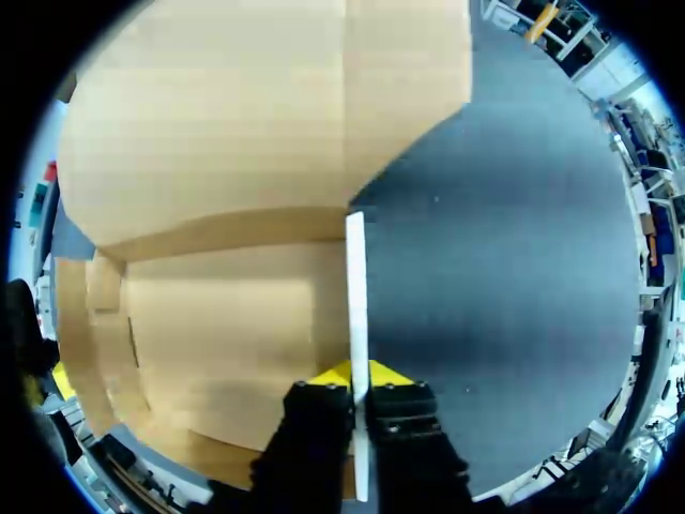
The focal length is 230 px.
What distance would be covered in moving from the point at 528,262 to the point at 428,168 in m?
0.093

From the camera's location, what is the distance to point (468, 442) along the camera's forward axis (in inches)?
4.61

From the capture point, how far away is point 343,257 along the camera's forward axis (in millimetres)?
119

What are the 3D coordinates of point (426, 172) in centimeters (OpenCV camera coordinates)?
(4.1, -6.2, 12.2)

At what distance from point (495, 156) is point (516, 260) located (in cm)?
7.7

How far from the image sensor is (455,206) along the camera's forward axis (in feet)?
0.399

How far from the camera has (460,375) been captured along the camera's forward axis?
0.118m

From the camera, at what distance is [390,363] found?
0.117m

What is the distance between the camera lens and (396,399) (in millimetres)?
68

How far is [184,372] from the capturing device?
0.113 meters

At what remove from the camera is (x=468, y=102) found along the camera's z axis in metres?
0.126

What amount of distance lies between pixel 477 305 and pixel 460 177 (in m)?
0.081

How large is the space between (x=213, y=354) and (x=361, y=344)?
103mm

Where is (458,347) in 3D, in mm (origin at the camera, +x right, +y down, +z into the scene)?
(59, 43, 118)

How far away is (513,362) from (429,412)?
0.335 ft

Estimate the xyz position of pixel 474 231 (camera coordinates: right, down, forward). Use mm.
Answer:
(70, -26, 121)

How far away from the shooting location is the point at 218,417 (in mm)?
112

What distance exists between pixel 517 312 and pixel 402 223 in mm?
97
